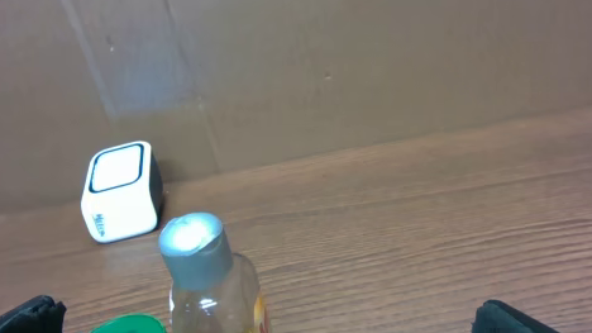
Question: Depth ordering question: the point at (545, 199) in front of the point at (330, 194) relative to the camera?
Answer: yes

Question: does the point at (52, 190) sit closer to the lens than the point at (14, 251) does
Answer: no

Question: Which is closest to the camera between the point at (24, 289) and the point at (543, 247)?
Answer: the point at (543, 247)

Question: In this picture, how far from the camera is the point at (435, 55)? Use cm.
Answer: about 57.2 cm

